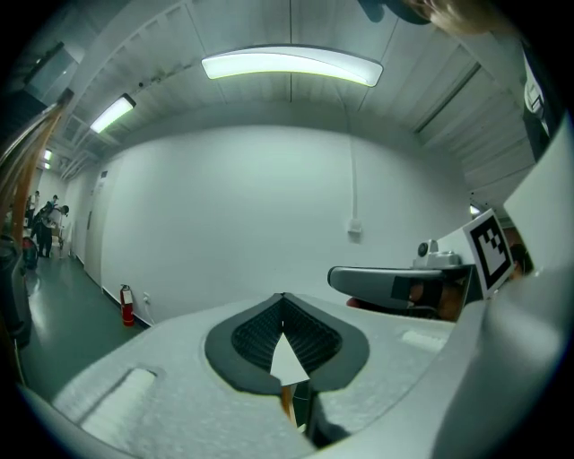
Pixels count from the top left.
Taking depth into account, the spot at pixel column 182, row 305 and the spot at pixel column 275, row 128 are 1803 millimeters apart.
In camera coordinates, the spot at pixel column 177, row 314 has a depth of 911 millimeters.
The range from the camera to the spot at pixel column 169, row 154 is 1093 millimeters.
